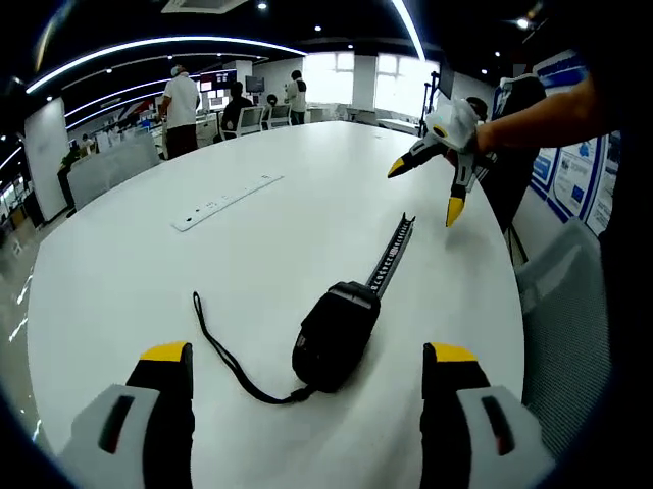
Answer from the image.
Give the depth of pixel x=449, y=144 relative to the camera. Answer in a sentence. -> The distance from the camera to pixel x=449, y=144 is 25 centimeters.
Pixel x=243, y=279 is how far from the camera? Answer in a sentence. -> Looking through the camera, pixel x=243, y=279 is about 26 centimeters away.
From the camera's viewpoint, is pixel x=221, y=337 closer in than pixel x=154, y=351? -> No
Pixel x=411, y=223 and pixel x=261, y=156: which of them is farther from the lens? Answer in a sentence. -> Out of pixel x=411, y=223 and pixel x=261, y=156, the one further from the camera is pixel x=261, y=156.
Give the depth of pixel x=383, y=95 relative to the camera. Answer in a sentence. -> The range from the camera to pixel x=383, y=95 is 432 centimeters.
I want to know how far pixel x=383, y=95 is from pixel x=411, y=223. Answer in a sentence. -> The distance separating pixel x=383, y=95 and pixel x=411, y=223 is roughly 577 centimeters.
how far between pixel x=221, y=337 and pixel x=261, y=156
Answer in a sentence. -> Taking depth into account, pixel x=221, y=337 and pixel x=261, y=156 are 67 centimeters apart.
